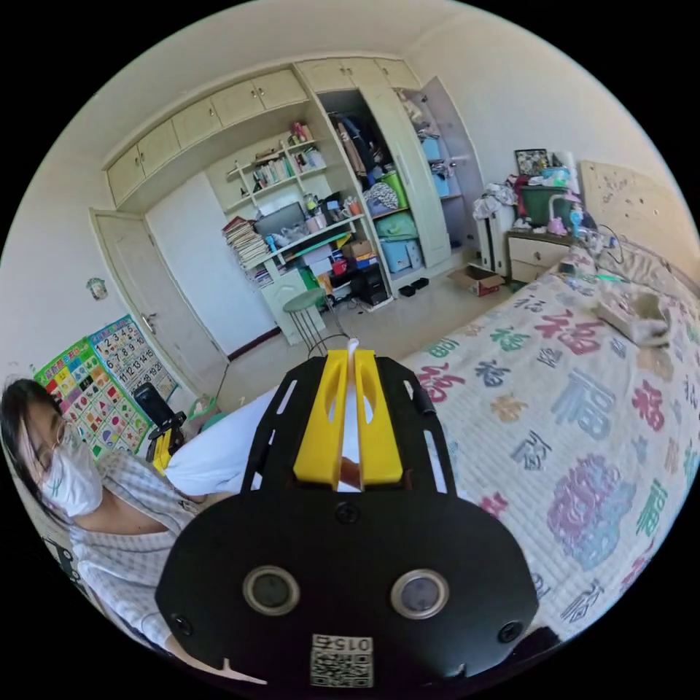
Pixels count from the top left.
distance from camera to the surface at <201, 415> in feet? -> 3.8 feet
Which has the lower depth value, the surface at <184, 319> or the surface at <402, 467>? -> the surface at <402, 467>
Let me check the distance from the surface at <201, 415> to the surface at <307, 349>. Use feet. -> 3.4 feet
